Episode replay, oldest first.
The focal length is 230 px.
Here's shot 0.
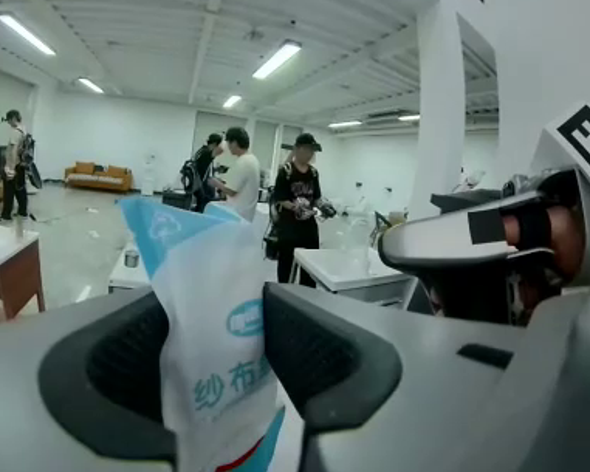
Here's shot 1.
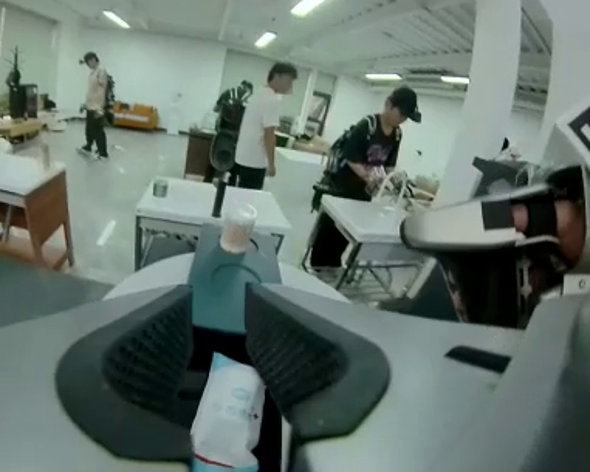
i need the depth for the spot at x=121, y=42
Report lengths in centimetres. 317
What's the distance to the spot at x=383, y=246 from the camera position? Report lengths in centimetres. 145
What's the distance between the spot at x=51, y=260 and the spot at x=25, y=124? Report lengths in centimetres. 364
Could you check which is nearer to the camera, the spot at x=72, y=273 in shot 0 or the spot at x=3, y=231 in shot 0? spot at x=3, y=231 in shot 0
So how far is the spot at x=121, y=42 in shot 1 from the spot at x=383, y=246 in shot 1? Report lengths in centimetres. 644
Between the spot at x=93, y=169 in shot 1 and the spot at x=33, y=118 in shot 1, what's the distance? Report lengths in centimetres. 222
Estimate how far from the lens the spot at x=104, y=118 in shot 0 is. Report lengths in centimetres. 376
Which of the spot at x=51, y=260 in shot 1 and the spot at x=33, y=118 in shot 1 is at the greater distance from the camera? spot at x=33, y=118 in shot 1
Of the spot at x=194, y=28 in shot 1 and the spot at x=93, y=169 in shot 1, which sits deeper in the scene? spot at x=194, y=28 in shot 1
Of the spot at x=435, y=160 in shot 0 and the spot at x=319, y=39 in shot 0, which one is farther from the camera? spot at x=319, y=39 in shot 0
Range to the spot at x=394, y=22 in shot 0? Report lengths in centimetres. 191
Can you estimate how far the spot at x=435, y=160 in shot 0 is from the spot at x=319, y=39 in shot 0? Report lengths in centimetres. 217
